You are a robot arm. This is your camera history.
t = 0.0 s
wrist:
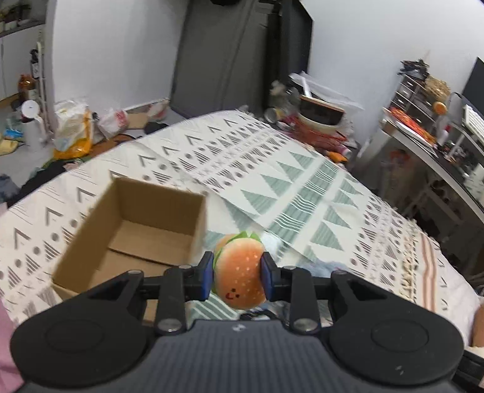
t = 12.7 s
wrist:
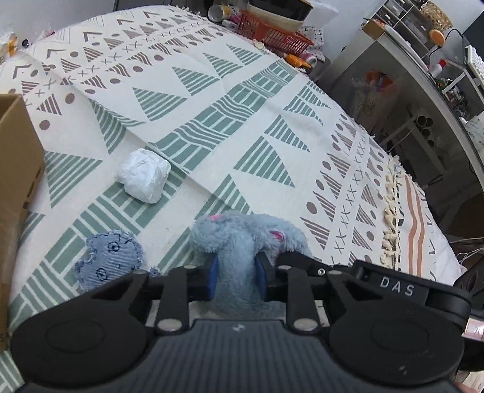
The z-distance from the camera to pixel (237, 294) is 131 mm.
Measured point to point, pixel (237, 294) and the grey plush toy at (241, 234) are 38 mm apart.
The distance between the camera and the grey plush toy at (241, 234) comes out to 149 mm.
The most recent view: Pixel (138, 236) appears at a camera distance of 187 mm.
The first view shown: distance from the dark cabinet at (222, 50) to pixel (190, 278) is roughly 1504 mm
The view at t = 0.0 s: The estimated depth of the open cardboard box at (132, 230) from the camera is 366 mm.
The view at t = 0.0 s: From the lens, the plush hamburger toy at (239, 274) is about 132 mm away.
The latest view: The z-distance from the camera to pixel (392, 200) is 383 mm.
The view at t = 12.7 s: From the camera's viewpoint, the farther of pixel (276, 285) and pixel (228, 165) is pixel (228, 165).
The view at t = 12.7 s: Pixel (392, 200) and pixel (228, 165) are 337 mm apart.
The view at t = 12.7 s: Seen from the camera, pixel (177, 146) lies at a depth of 246 mm.
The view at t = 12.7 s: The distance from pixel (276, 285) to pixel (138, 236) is 139 mm.
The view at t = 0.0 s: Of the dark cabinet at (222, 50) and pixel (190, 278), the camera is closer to pixel (190, 278).
